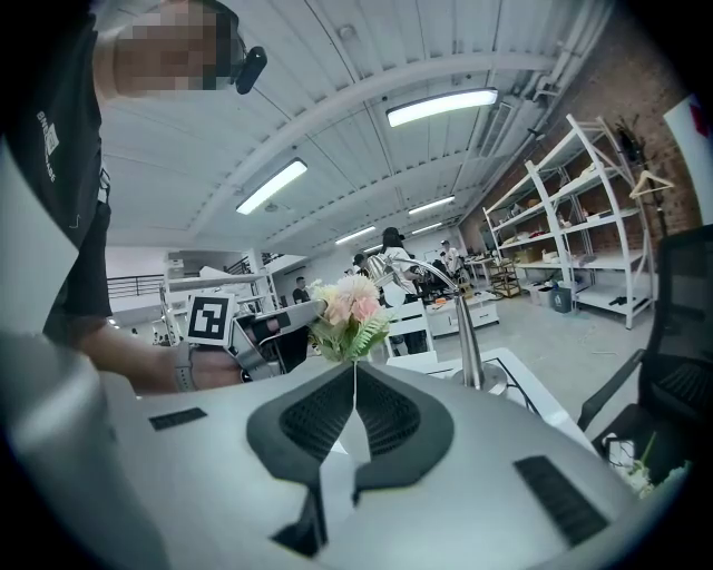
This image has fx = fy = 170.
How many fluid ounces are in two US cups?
16 fluid ounces

What's the range from the camera to the spot at pixel [285, 187], in m?
2.34 m

the depth at the spot at pixel [373, 195], in m?
3.37 m

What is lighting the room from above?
Bright, long white light fixtures on the ceiling light the room.

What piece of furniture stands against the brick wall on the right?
White shelving units

Say which is more distant from the camera: the bouquet at [348, 306] or the spot at pixel [459, 156].
the spot at pixel [459, 156]

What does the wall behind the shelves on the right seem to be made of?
It seems to be made of brick.

So how far away from us is the spot at pixel [348, 263] in this picture, in m?
5.01 m

